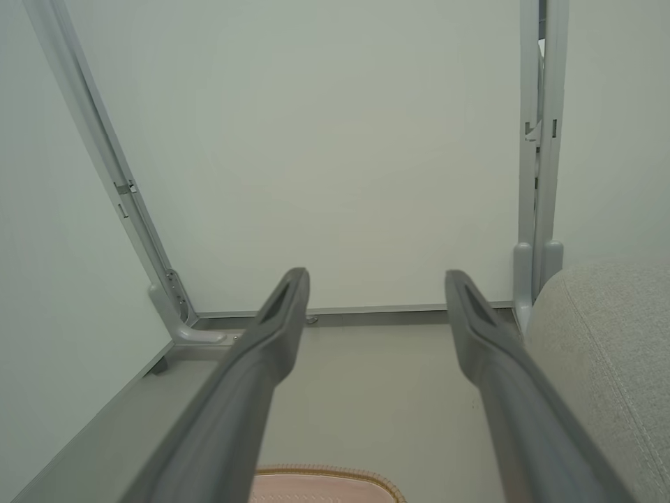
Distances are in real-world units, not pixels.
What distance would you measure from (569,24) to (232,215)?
84.1cm

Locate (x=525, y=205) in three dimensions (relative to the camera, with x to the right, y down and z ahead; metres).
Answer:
(0.421, -0.101, 0.720)

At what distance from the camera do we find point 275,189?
860 mm

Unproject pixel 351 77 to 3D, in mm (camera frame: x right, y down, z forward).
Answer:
(35, -363, 707)

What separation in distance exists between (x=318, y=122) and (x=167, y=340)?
0.708 meters

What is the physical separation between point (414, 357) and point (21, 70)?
40.08 inches

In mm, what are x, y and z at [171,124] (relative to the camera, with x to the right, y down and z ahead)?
(-396, -310, 855)

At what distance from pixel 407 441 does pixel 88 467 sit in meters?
0.699

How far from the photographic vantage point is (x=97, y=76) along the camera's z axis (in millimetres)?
848

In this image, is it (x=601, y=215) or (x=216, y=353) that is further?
(x=216, y=353)

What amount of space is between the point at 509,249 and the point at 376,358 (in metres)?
0.419

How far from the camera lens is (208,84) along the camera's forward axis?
789 millimetres

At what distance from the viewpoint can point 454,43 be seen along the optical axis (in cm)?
63.4

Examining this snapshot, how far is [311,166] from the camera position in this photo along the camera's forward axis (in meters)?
0.811

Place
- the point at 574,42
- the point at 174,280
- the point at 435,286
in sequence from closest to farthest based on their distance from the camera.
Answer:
the point at 574,42
the point at 435,286
the point at 174,280

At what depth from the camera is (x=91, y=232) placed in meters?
0.787

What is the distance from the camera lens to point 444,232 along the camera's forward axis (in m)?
0.793

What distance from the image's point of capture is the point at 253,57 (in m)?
0.739

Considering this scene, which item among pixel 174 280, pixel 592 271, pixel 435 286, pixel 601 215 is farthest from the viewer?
pixel 174 280

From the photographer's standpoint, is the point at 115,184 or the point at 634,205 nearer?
the point at 634,205

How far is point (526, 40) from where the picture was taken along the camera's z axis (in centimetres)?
60.2

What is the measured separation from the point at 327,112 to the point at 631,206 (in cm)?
67.9

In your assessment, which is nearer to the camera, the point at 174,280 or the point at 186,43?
the point at 186,43
